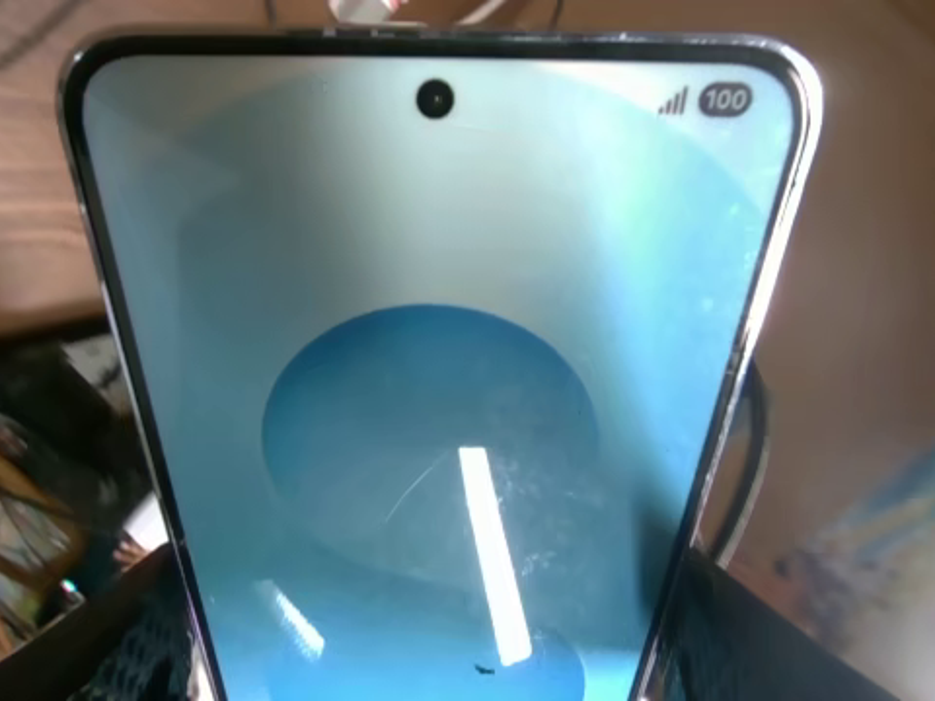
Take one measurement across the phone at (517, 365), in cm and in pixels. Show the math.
Actual size ≈ 7.2 cm
Edges: (125, 365), (741, 365)
Size in pixels = 741 - 125 = 616 px
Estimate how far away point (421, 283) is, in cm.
6.8
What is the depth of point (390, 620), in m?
0.09
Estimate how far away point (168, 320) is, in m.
0.07
